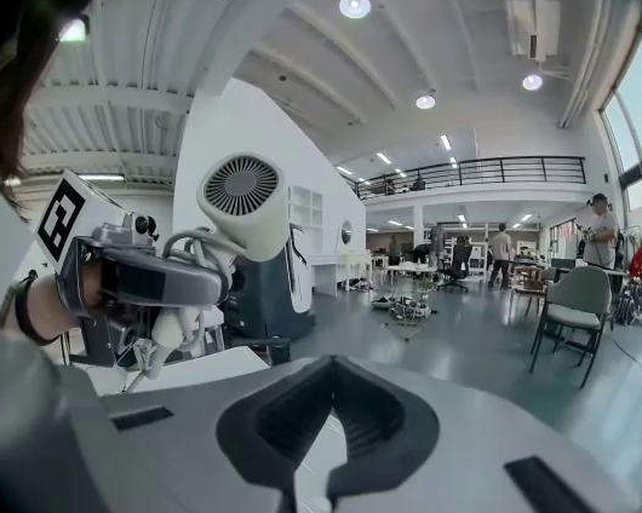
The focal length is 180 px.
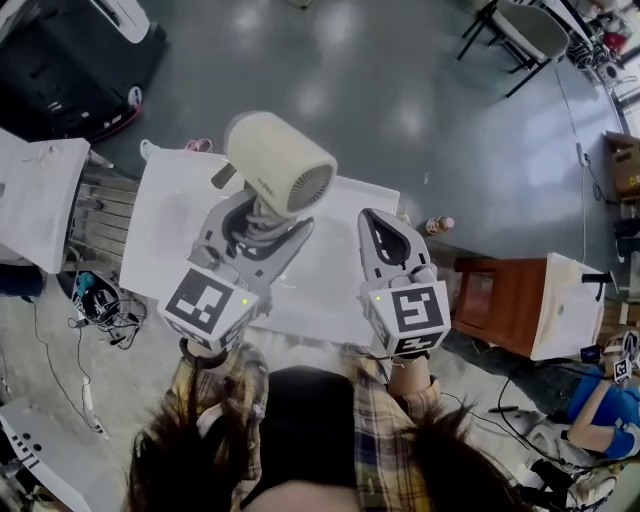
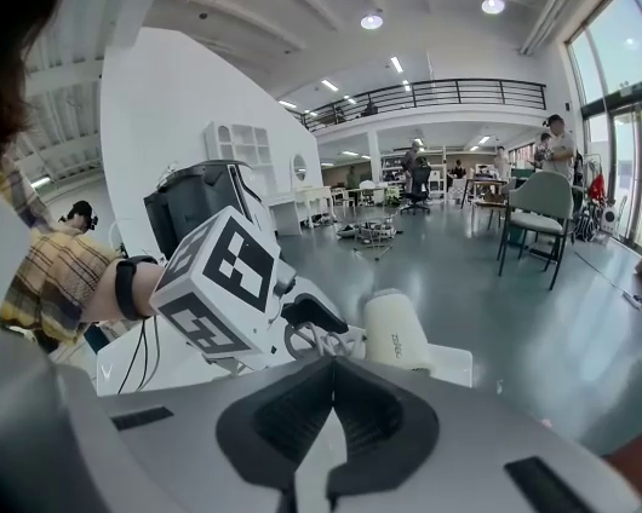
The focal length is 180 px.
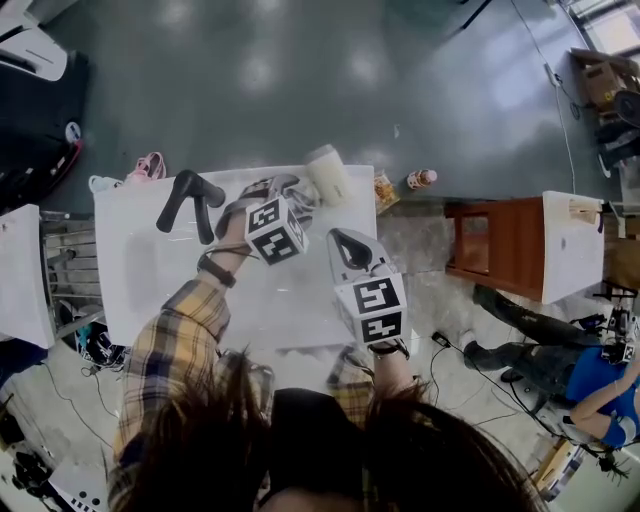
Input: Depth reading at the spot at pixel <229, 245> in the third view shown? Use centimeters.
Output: 12
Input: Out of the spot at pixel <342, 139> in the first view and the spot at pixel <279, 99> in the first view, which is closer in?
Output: spot at pixel <279, 99> in the first view
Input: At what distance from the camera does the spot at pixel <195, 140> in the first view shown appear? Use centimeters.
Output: 138
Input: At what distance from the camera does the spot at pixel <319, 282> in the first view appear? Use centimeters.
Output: 327
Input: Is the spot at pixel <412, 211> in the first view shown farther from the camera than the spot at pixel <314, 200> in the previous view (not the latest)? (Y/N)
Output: Y
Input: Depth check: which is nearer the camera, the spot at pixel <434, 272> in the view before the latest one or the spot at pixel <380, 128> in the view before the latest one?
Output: spot at pixel <434, 272> in the view before the latest one
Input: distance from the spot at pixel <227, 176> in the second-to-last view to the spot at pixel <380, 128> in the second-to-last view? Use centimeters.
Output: 499
